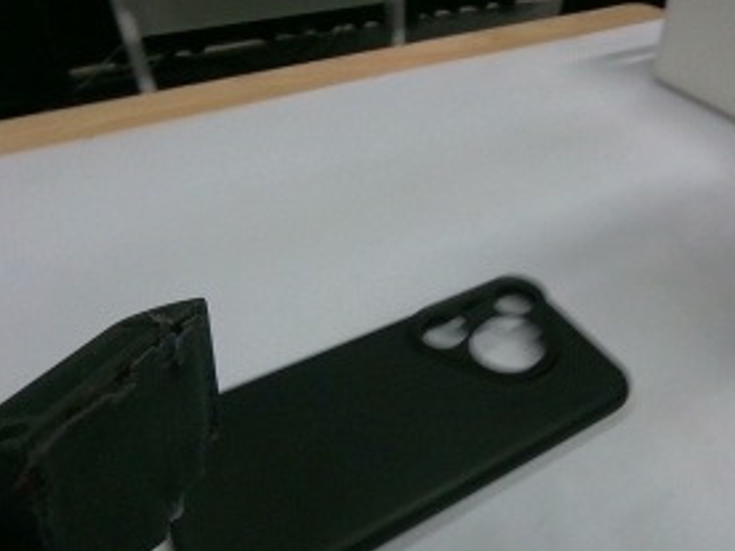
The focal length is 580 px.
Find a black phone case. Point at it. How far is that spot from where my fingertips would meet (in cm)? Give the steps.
Where the fingertips would meet: at (500, 337), depth ≈ 11.2 cm
Black phone case: at (366, 435), depth ≈ 19.2 cm
Forward = object depth - fingertip depth = 19.2 - 11.2 = 8.0 cm
Right of the fingertips ≈ -3.7 cm
Down from the fingertips ≈ 3.7 cm
Total distance = sqrt(forward^2 + right^2 + down^2) = sqrt(8.0^2 + (-3.7)^2 + 3.7^2) = 9.6 cm
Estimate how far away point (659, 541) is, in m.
0.181
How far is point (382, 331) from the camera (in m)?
0.227
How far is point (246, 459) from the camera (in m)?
0.184
